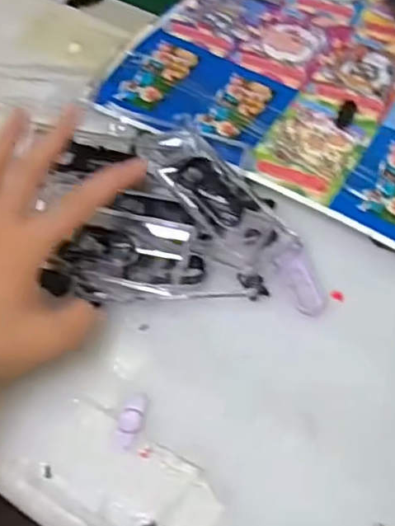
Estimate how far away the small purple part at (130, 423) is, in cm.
34.2
